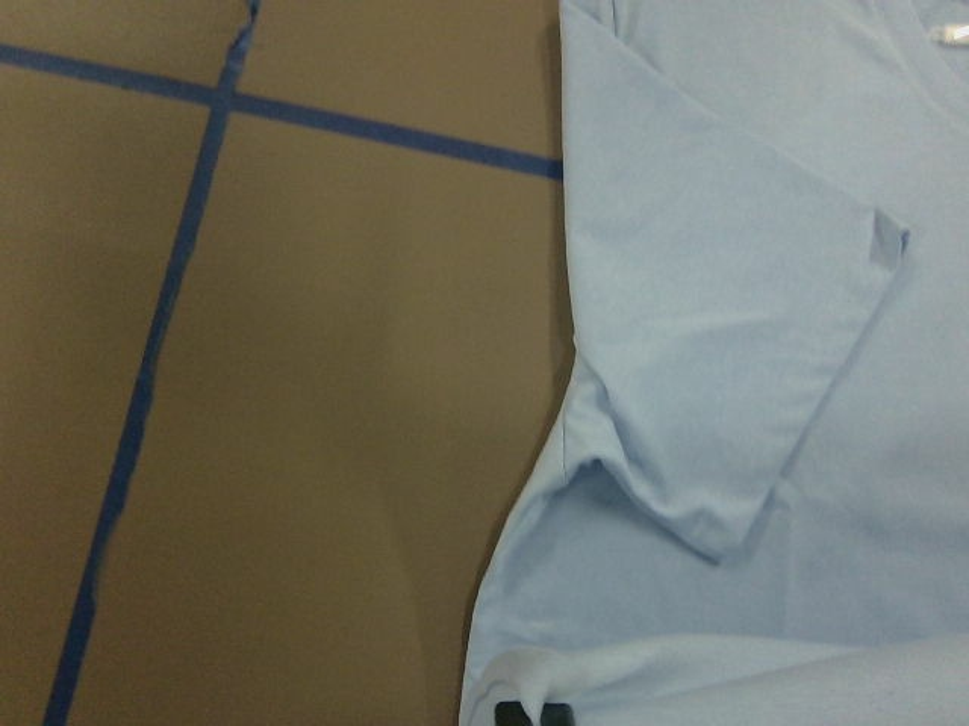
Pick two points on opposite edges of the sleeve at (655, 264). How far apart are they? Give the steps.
Physical size ≈ 16.5 cm
Opposite edges: (564, 418), (738, 128)
Size in the image = √((738 − 564)² + (418 − 128)²) = 338 px
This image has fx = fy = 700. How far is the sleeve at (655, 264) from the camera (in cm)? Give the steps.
Depth = focal length × physical size ÷ size in the image = 700 × 16.5 ÷ 338 = 34.2 cm
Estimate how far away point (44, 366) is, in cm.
32.0
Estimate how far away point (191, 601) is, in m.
0.308
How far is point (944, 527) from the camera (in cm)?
32.0
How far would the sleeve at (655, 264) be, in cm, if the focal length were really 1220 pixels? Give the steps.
Depth = focal length × physical size ÷ size in the image = 1220 × 16.5 ÷ 338 = 59.6 cm
